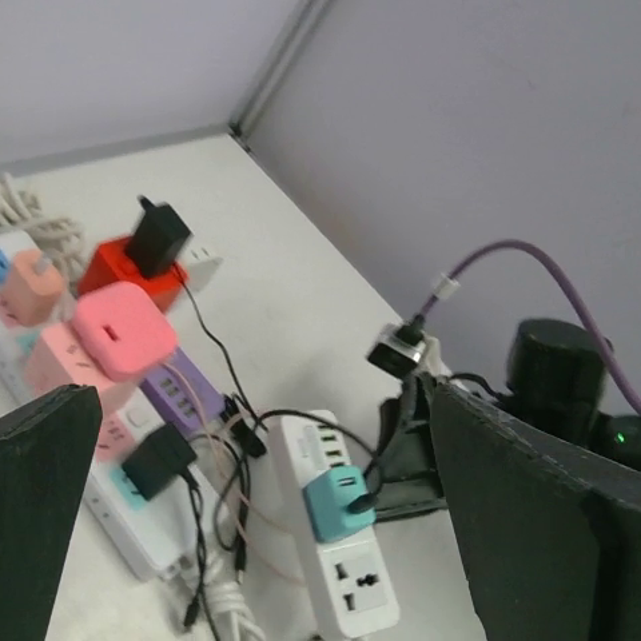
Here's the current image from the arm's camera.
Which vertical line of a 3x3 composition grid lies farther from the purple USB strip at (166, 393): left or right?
Right.

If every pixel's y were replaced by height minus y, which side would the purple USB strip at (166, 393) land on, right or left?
Left.

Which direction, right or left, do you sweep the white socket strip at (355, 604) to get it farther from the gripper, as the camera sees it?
Right.

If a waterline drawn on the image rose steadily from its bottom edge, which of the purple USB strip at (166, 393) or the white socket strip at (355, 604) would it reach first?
The white socket strip.

